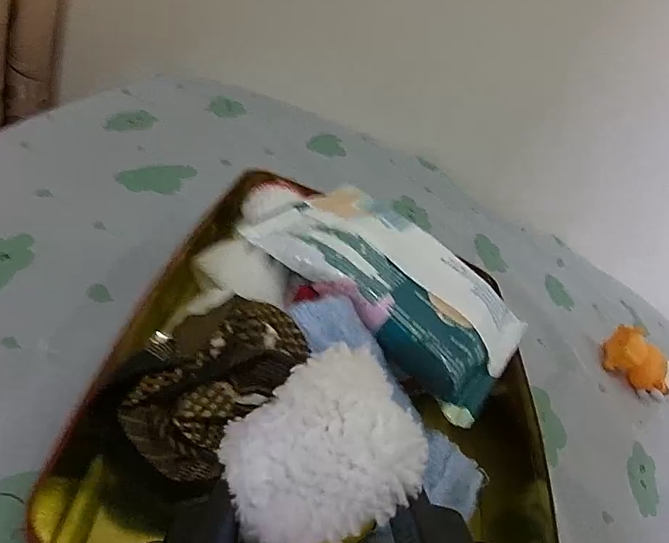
the brown patterned pouch located at (210, 402) camera depth ... 4.8 inches.
the white fluffy toy located at (326, 467) camera depth ... 3.6 inches.
the blue cloth located at (333, 322) camera depth ... 6.7 inches.
the wipes pack located at (398, 286) camera depth ... 8.1 inches.
the red toffee tin located at (530, 431) camera depth ... 7.2 inches.
pixel (121, 137) camera depth ... 13.9 inches.
depth reading for pixel (562, 227) ... 22.3 inches.
foreground pick, pixel (306, 382) vs pixel (627, 228) ... Pixel (306, 382).
